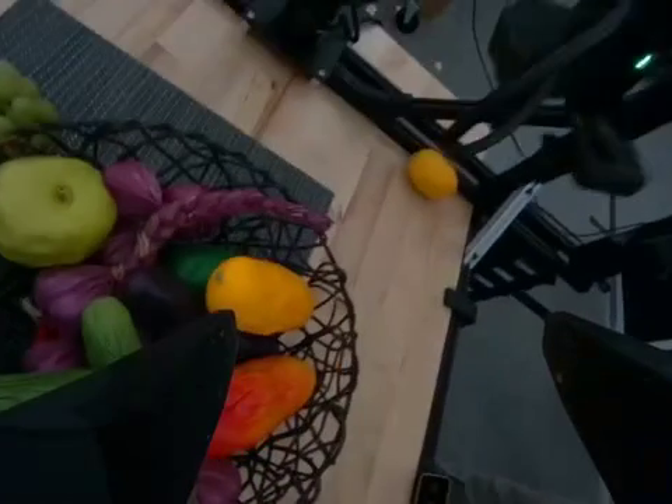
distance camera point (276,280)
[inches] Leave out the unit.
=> 13.5
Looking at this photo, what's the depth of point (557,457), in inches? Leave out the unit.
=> 73.0
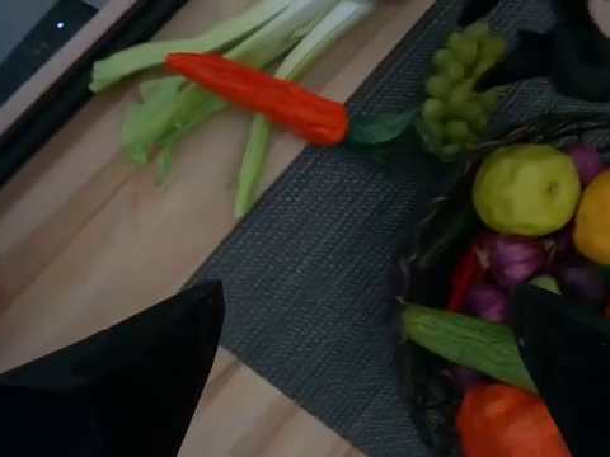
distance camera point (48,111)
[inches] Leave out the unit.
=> 13.3
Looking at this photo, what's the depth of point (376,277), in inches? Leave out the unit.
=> 15.4
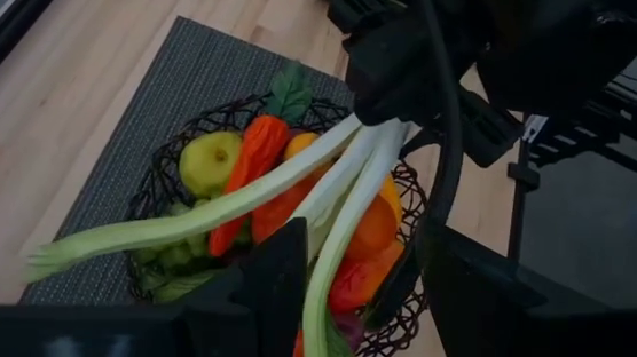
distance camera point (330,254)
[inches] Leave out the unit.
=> 11.3
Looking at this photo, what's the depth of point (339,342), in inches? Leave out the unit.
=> 13.6
